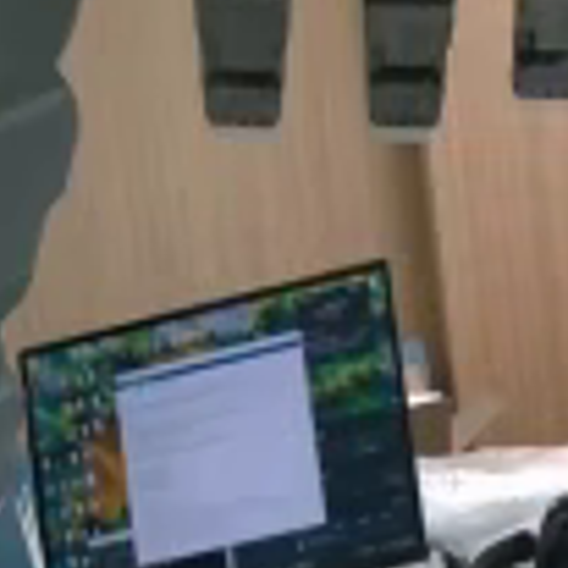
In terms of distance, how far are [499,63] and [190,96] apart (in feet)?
3.46

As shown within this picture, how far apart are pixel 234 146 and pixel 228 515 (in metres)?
1.74

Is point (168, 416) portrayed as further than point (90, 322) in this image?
No

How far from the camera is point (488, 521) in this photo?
1.09 metres

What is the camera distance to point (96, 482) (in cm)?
110.9

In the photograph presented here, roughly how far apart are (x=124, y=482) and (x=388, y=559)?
1.266 feet

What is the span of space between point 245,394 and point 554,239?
5.782ft

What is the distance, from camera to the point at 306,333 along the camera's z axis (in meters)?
1.07

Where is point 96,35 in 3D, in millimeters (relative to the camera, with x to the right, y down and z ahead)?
(-622, -625, 2695)

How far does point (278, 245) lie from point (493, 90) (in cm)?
83.8

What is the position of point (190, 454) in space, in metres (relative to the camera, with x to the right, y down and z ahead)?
(-0.130, 0.184, 1.084)

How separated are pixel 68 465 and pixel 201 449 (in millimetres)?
197

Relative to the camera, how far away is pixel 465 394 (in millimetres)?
2502

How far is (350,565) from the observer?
1.03 m

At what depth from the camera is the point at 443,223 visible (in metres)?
2.50

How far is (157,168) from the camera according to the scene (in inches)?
106.17

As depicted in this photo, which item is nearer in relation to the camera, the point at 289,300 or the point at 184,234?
the point at 289,300

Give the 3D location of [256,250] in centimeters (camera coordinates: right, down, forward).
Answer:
(-9.0, -8.4, 270.4)

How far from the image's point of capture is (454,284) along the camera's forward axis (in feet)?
8.21

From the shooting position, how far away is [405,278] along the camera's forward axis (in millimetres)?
2716
